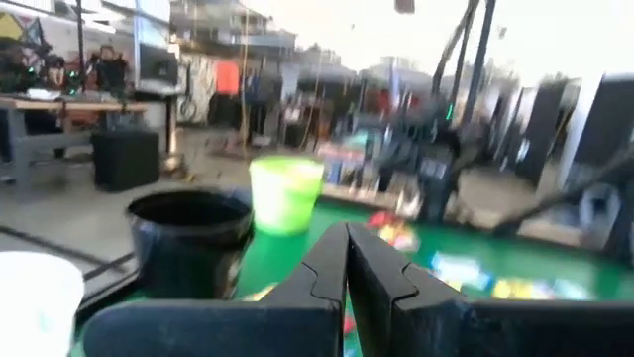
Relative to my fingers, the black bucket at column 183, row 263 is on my left.
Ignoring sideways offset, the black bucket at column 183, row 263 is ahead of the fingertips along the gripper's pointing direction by 18.5 centimetres.
